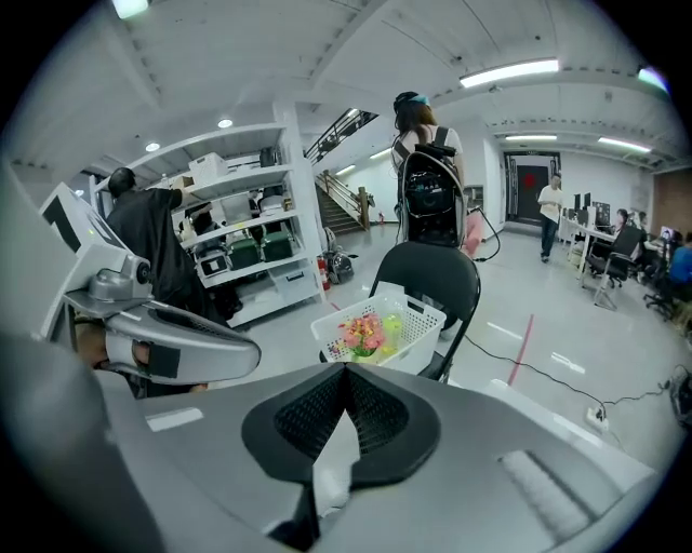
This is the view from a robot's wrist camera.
Along the viewing direction, how far away is the spot at (x=311, y=272)? 163.2 centimetres
What's the distance to the spot at (x=493, y=306) from the camera position? 123.9 centimetres
The spot at (x=260, y=374) vs the spot at (x=446, y=194), which is nearer the lens? the spot at (x=446, y=194)
How far is the spot at (x=220, y=385) from me, looking through this camera? 93.2 centimetres
Please determine whether the spot at (x=354, y=358) is closer to the camera than the spot at (x=267, y=229). yes
So how far is the spot at (x=446, y=194) from the spot at (x=354, y=358)? 74.7 centimetres
